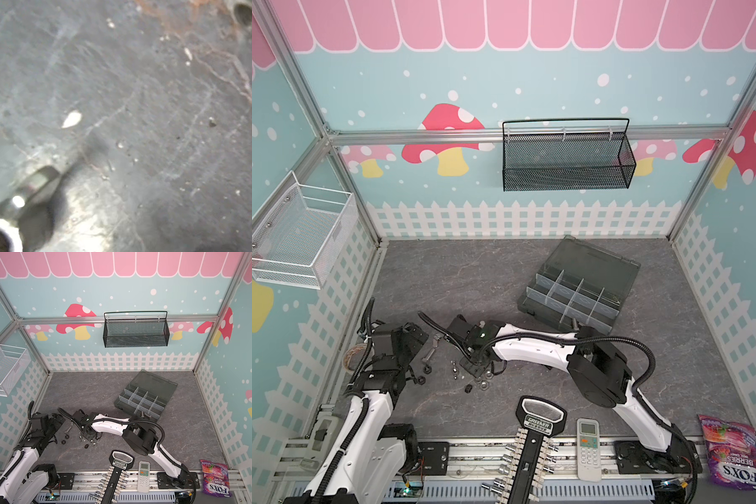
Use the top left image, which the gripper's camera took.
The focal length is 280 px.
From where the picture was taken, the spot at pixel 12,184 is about 4 in away.
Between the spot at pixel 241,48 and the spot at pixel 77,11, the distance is 2 in.
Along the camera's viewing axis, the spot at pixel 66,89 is 4 in out.
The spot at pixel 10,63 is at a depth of 4 in.
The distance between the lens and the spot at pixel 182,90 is 4 in.
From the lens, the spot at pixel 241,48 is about 3 in away.
